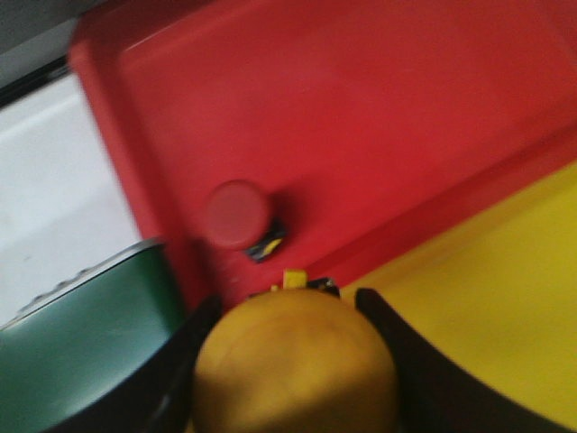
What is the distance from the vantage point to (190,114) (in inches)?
13.22

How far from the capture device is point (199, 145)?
0.329 metres

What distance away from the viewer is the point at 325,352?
76mm

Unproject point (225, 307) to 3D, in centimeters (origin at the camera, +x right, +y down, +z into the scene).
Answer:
(-4.0, 6.8, 29.8)

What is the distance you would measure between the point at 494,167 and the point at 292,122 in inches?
5.63

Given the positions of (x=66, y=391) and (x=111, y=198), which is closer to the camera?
(x=66, y=391)

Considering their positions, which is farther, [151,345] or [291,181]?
[291,181]

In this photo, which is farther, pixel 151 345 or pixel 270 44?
pixel 270 44

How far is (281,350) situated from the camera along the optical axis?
0.251 feet

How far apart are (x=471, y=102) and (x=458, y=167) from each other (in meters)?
0.049

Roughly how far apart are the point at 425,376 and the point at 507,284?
0.249 m

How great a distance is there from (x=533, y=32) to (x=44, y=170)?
37.3 centimetres

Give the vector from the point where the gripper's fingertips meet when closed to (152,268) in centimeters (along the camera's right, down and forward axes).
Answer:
(-7.6, 0.2, 12.8)

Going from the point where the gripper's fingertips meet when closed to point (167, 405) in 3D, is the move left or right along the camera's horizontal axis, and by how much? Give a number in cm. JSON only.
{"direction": "left", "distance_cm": 2.1}

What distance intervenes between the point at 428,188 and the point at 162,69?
217 mm

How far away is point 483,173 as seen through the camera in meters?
0.303

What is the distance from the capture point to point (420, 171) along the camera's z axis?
0.309m

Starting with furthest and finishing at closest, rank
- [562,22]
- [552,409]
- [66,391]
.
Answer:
[562,22]
[552,409]
[66,391]

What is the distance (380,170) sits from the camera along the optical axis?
1.024ft

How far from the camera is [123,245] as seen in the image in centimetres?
31.7

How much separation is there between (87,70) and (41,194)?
97 mm

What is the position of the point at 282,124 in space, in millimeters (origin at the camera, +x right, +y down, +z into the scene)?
(-2, -60, 327)

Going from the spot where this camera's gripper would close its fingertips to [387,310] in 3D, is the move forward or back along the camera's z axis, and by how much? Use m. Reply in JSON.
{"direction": "back", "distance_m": 0.020}

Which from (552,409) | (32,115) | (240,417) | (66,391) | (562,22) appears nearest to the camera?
(240,417)

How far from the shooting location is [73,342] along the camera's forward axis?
0.237m

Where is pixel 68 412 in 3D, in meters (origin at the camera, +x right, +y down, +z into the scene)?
(-0.112, 0.107, 0.231)

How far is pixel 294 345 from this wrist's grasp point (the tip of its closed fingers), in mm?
40
